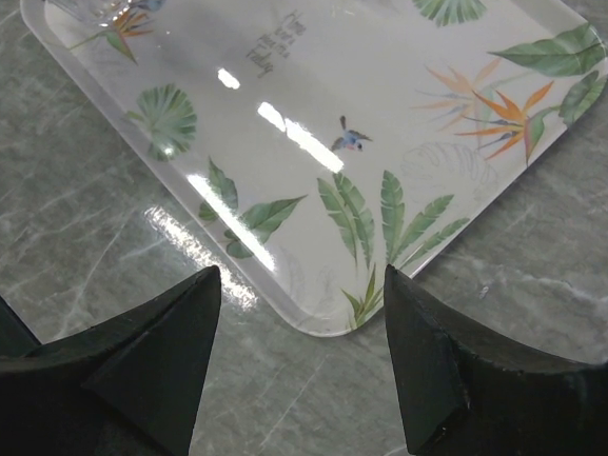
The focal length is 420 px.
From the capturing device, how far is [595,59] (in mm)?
287

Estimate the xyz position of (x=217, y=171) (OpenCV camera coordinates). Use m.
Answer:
(-0.071, -0.047, 0.344)

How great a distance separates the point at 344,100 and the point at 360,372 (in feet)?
0.690

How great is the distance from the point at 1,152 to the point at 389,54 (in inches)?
14.62

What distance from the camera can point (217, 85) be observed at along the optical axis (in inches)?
13.85

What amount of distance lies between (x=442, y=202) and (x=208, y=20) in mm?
254

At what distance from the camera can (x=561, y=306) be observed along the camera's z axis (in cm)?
28.6

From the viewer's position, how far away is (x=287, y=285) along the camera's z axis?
1.063ft

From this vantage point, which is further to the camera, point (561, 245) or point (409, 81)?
point (409, 81)

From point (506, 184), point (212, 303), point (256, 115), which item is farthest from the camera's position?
point (256, 115)

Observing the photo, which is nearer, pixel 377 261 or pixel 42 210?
pixel 377 261

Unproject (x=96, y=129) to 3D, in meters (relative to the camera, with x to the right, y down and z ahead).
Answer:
(-0.190, -0.091, 0.381)

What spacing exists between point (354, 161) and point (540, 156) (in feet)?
0.451

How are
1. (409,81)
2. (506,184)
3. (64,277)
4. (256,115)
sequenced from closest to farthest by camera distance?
(506,184) → (409,81) → (256,115) → (64,277)

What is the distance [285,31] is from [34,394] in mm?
346

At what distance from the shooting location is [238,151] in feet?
1.122

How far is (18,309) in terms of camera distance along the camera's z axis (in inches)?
14.81

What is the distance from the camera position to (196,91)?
0.356m

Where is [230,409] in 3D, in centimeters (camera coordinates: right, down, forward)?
(-5.8, 14.2, 32.6)

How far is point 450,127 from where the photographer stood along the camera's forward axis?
31.1cm

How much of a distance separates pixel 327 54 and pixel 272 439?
1.007 ft

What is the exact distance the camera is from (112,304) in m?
0.357
